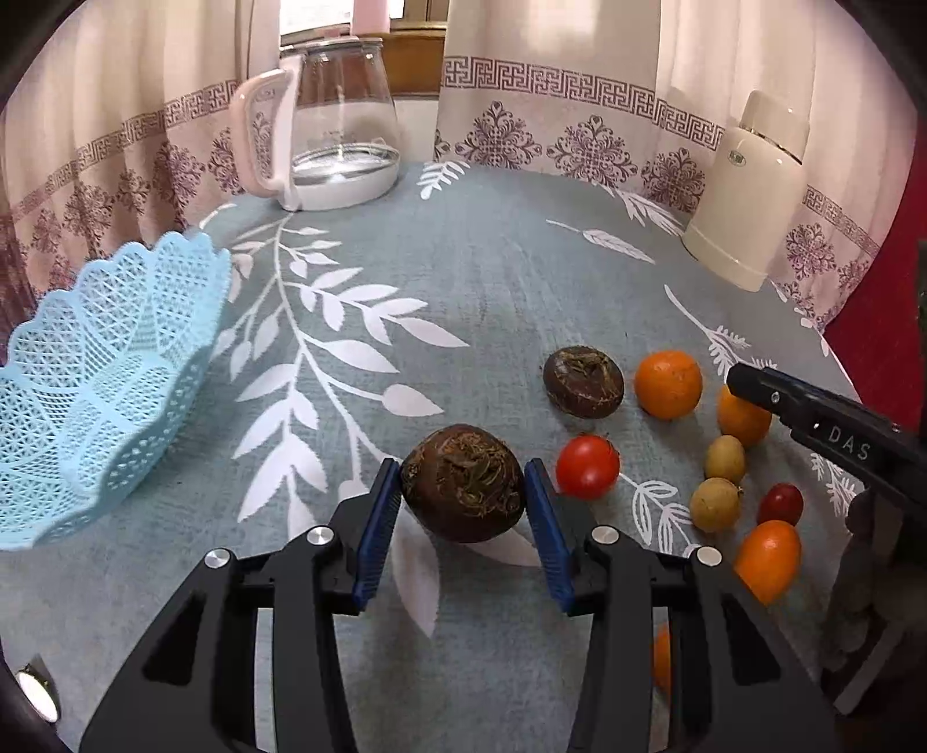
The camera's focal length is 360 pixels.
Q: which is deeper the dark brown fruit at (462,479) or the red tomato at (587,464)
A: the red tomato
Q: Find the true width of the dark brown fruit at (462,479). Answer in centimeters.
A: 3.7 cm
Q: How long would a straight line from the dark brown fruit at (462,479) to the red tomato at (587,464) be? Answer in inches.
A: 2.2 in
